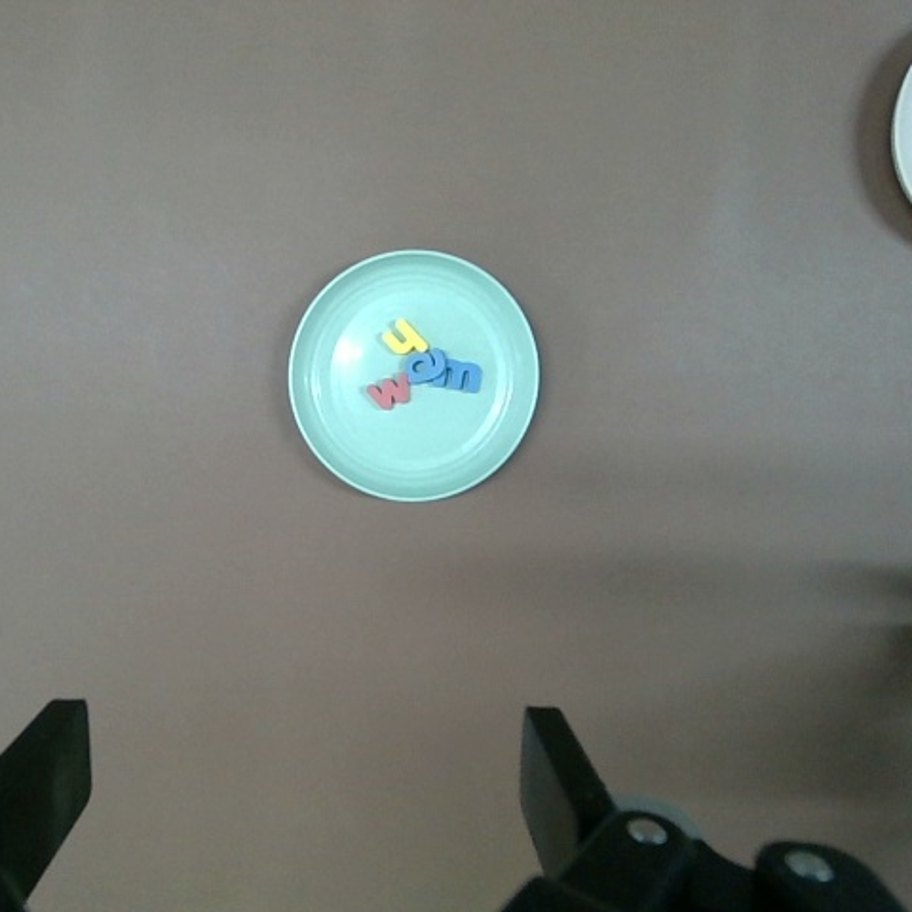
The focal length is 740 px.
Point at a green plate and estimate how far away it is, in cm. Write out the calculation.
Pixel: (426, 447)
Endpoints: (289, 376), (538, 376)
Size in the image = 538 - 289 = 249 px
True size ≈ 19.9 cm
Distance from the camera = focal length · true size / size in the image = 740 · 19.9 / 249 = 59.1 cm
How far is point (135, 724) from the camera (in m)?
0.656
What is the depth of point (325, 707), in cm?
64.9
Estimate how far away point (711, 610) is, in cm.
62.9
